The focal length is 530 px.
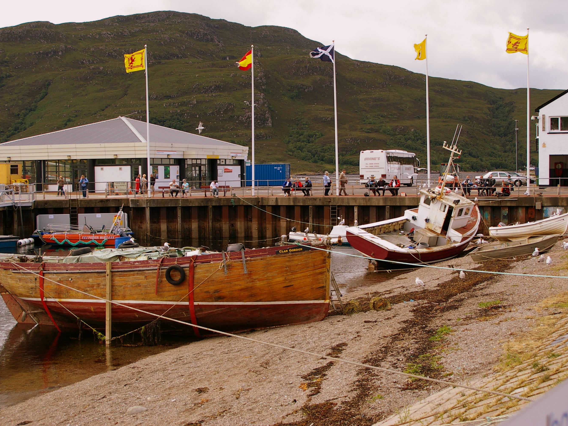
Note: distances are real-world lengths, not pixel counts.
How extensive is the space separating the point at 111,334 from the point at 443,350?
30.5 ft

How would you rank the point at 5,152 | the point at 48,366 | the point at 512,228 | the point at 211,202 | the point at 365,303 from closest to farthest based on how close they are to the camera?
1. the point at 48,366
2. the point at 365,303
3. the point at 512,228
4. the point at 211,202
5. the point at 5,152

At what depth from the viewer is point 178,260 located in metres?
13.4

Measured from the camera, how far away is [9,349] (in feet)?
46.0

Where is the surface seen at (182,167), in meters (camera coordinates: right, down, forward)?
(-8.68, -3.89, 45.21)

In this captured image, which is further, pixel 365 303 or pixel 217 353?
pixel 365 303

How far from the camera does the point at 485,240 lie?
28.1 meters

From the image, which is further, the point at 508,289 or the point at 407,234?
the point at 407,234

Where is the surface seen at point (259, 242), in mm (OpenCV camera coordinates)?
(-1539, 1862, 33171)

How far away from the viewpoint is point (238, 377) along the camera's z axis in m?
10.0

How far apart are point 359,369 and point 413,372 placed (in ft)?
3.35

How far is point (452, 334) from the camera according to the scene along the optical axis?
10.4 m

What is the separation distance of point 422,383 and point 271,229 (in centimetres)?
2651

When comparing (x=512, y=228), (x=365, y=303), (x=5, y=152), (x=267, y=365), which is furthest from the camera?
(x=5, y=152)

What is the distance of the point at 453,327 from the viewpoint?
1099cm

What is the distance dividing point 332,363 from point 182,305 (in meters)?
5.12

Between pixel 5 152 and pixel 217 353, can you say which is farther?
pixel 5 152

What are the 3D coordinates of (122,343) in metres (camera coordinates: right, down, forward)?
(-4.39, 3.54, 14.32)

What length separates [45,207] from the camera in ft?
116

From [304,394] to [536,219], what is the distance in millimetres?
26377

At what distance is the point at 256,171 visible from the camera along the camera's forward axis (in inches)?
2085

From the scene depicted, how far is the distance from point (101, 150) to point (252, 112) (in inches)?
532

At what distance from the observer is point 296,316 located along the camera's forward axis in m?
13.8
